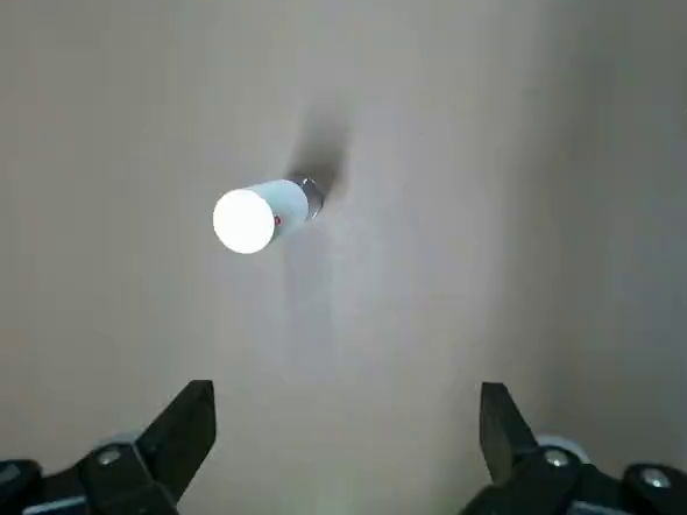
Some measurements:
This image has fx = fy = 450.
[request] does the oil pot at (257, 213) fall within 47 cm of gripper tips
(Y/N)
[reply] Y.
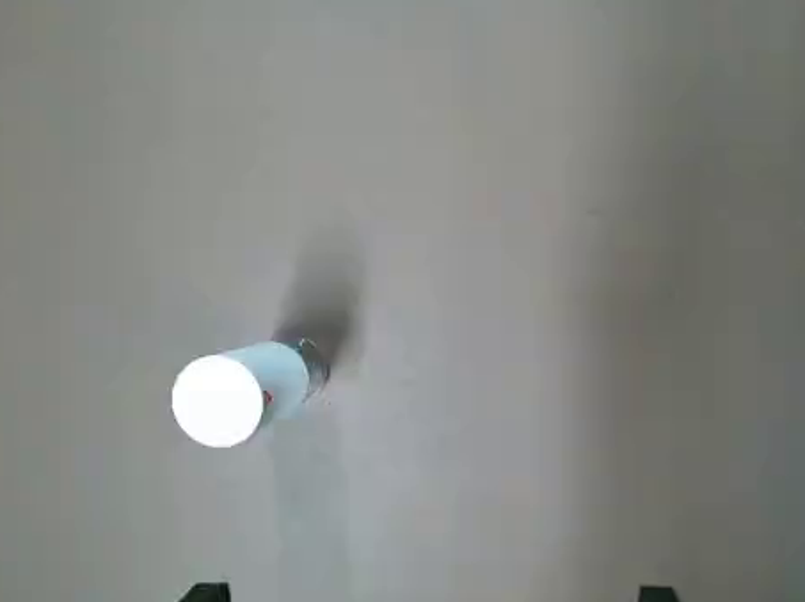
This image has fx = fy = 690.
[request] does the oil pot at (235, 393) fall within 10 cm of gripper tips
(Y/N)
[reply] N.
